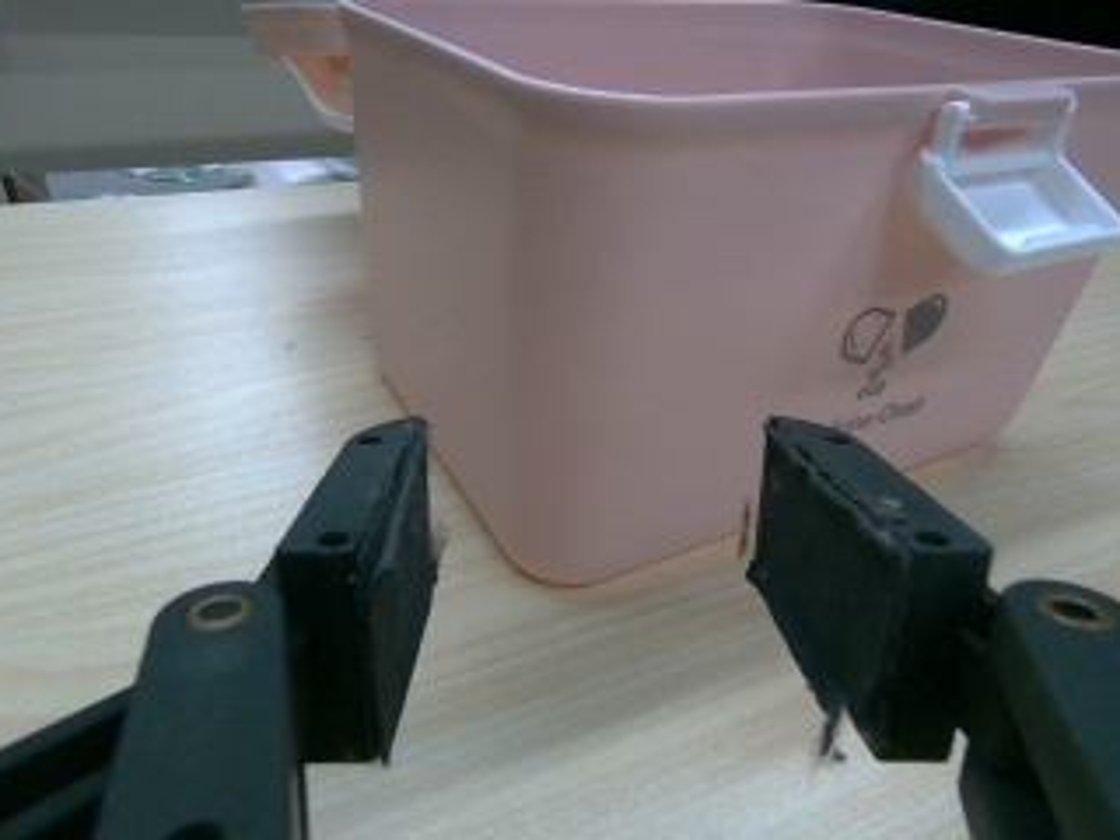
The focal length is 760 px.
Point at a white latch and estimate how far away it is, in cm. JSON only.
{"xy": [1013, 183], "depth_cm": 16.7}
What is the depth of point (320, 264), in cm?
37.8
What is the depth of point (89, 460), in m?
0.24
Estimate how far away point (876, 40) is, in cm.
29.6
